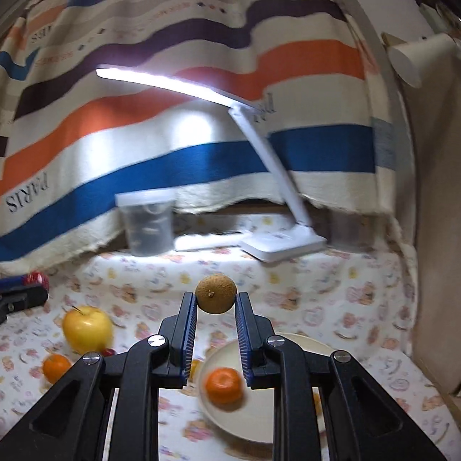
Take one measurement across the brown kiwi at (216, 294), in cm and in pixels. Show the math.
Actual span: about 2.3 cm
Opposite edges: (211, 275), (221, 313)
Span in pixels = sqrt((221 - 211)^2 + (313 - 275)^2) = 39 px
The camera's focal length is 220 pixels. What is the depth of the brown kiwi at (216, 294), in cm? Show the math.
Distance = focal length * actual span / span in pixels = 220 * 2.3 / 39 = 13.0 cm
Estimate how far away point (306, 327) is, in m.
0.311
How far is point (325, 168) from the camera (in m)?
0.258
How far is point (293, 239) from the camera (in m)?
0.325
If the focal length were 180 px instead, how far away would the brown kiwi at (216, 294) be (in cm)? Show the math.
Distance = focal length * actual span / span in pixels = 180 * 2.3 / 39 = 10.6 cm
